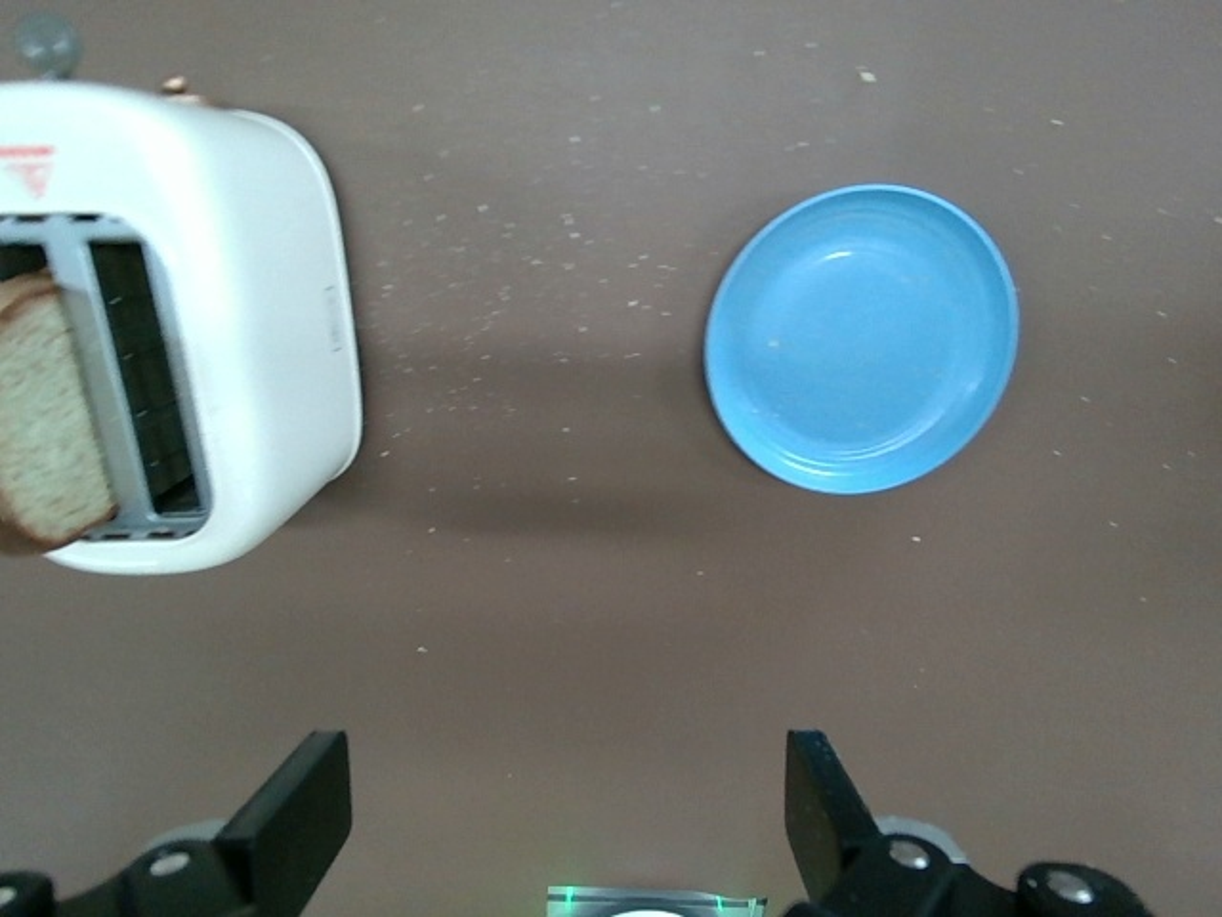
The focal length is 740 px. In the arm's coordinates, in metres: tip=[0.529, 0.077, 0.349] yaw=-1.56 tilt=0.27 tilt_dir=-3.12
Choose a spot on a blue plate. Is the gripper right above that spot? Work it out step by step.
Blue plate: pixel (863, 335)
Where the gripper would land: (599, 372)
Offset right in the image ≈ 0.175 m
Offset up in the image ≈ 0.022 m
Image right, in the arm's axes = (cos(yaw), sin(yaw)) = (cos(-1.56), sin(-1.56)) = (0.011, -1.000)
Image up, in the arm's axes = (-sin(yaw), cos(yaw)) = (1.000, 0.011)
Move = offset right × image right + offset up × image up = 0.175 × (0.011, -1.000) + 0.022 × (1.000, 0.011) = (0.024, -0.175) m
New position = tip + move = (0.529, 0.077) + (0.024, -0.175) = (0.553, -0.098) m
Length of the move = √(0.024² + (-0.175)²) = 0.177 m
Lined up (within 0.02 m)? 0.177 ≥ 0.02, so no
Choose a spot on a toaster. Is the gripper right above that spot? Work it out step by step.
Toaster: pixel (180, 218)
Where the gripper would land: (599, 372)
Offset right in the image ≈ -0.171 m
Offset up in the image ≈ 0.109 m
Image right, in the arm's axes = (cos(yaw), sin(yaw)) = (cos(-1.56), sin(-1.56)) = (0.011, -1.000)
Image up, in the arm's axes = (-sin(yaw), cos(yaw)) = (1.000, 0.011)
Move = offset right × image right + offset up × image up = -0.171 × (0.011, -1.000) + 0.109 × (1.000, 0.011) = (0.107, 0.172) m
New position = tip + move = (0.529, 0.077) + (0.107, 0.172) = (0.636, 0.249) m
Length of the move = √(0.107² + 0.172²) = 0.203 m
Lined up (within 0.02 m)? 0.203 ≥ 0.02, so no
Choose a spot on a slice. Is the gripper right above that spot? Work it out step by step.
Slice: pixel (52, 463)
Where the gripper would land: (599, 372)
Offset right in the image ≈ -0.229 m
Offset up in the image ≈ 0.012 m (as if seen from straight overhead; perspective puts the point's pixel below the landing spot)
Image right, in the arm's axes = (cos(yaw), sin(yaw)) = (cos(-1.56), sin(-1.56)) = (0.011, -1.000)
Image up, in the arm's axes = (-sin(yaw), cos(yaw)) = (1.000, 0.011)
Move = offset right × image right + offset up × image up = -0.229 × (0.011, -1.000) + 0.012 × (1.000, 0.011) = (0.009, 0.229) m
New position = tip + move = (0.529, 0.077) + (0.009, 0.229) = (0.538, 0.306) m
Length of the move = √(0.009² + 0.229²) = 0.229 m
Lined up (within 0.02 m)? 0.229 ≥ 0.02, so no
